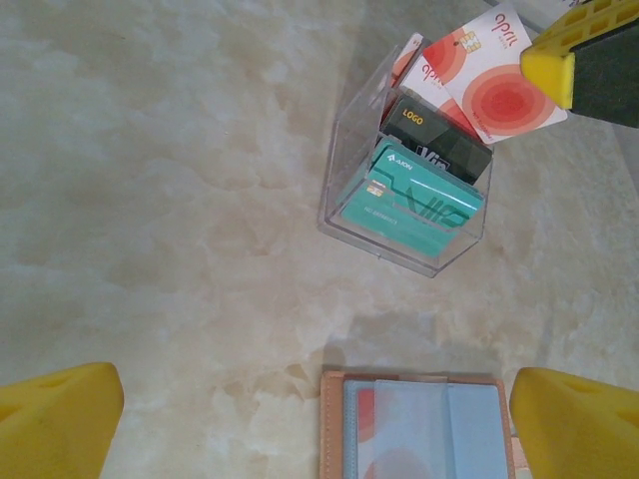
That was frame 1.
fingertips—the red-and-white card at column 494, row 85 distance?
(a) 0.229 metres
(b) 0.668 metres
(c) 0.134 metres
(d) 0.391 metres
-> a
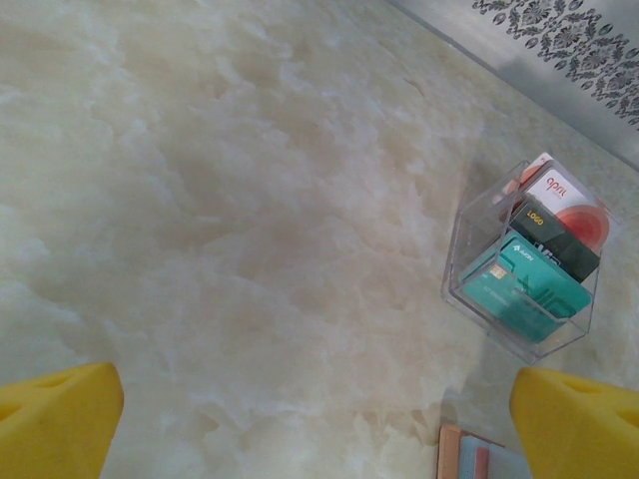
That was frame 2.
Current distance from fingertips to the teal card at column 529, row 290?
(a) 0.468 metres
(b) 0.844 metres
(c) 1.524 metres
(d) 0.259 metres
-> d
